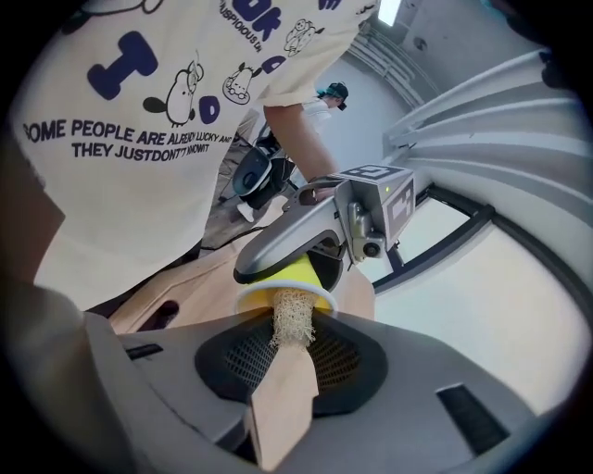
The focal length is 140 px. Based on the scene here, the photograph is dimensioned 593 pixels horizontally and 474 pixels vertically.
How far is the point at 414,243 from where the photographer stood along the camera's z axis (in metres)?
1.063

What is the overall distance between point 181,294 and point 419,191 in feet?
6.886

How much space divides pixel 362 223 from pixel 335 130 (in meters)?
2.549

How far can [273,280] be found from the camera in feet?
0.315

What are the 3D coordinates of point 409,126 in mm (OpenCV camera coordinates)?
(1287, -1249, 1092)

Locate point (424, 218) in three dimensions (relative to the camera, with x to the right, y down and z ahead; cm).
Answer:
(130.2, -16.4, 112.3)

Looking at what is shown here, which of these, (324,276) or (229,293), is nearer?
(324,276)

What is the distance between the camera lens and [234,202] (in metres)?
1.452

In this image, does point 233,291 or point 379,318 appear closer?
point 233,291

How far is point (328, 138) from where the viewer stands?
202.4 cm

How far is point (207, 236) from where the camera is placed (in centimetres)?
103.8

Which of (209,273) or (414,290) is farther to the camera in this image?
(414,290)

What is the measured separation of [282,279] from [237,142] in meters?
2.897

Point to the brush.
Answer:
(281, 398)

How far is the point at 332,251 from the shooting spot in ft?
0.533

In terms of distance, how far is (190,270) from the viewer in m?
0.248

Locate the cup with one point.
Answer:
(300, 275)

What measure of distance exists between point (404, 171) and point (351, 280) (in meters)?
0.624

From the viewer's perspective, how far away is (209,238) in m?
1.045
